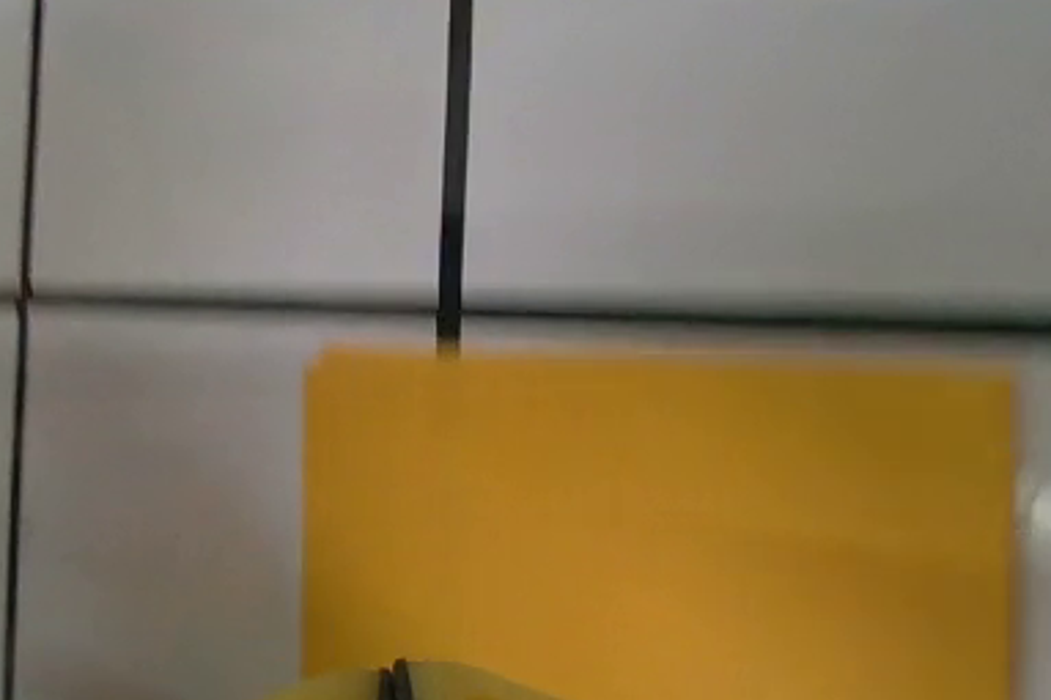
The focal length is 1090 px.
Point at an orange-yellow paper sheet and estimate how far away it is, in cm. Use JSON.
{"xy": [736, 555], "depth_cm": 12.7}
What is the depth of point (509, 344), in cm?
14.6
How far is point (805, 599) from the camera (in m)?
0.122
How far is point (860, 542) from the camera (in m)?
0.119
